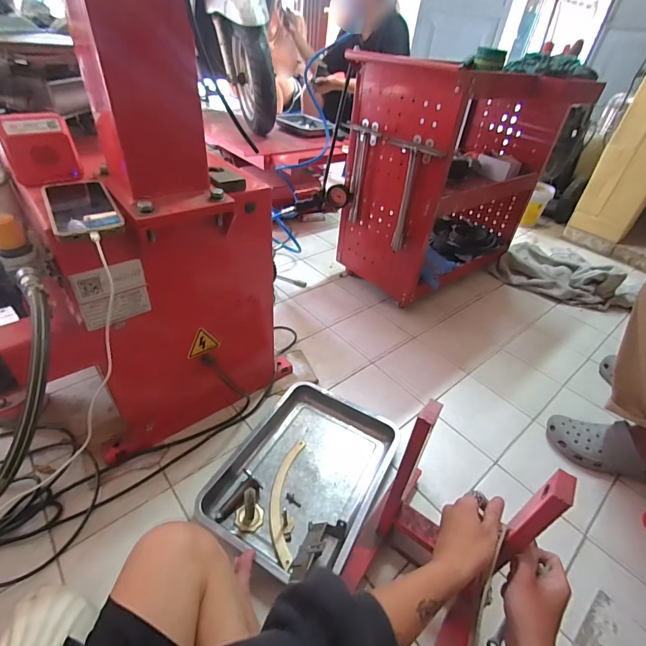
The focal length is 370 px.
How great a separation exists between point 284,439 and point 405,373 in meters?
0.394

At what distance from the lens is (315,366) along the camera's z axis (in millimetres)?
1032

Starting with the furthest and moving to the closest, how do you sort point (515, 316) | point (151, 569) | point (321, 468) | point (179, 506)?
1. point (515, 316)
2. point (321, 468)
3. point (179, 506)
4. point (151, 569)

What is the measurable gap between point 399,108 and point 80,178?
0.750 m

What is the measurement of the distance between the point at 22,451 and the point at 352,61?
3.522 feet

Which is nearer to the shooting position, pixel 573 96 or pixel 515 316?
pixel 573 96

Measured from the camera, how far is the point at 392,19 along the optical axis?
156.6cm

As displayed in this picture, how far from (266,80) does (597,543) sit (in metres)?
1.725

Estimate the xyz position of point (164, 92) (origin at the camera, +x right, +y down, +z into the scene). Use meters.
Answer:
(-0.210, -0.306, 0.486)

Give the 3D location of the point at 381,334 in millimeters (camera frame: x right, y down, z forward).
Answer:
(184, 35, 1142)

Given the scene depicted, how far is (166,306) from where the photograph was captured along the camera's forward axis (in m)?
0.739

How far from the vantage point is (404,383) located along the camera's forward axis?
1.001m

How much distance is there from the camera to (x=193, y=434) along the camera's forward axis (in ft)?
2.736

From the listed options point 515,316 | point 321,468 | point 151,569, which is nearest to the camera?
point 151,569

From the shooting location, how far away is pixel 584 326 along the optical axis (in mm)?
1234

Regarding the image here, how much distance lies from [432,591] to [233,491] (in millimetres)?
459

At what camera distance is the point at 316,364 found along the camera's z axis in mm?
1035

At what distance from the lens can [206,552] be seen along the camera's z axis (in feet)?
1.600

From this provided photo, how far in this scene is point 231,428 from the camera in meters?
0.867

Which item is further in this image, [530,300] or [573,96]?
[530,300]

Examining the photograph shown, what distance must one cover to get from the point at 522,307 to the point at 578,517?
2.529ft

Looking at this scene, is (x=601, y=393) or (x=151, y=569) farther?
(x=601, y=393)

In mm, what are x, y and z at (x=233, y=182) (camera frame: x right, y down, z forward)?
(-150, -236, 616)
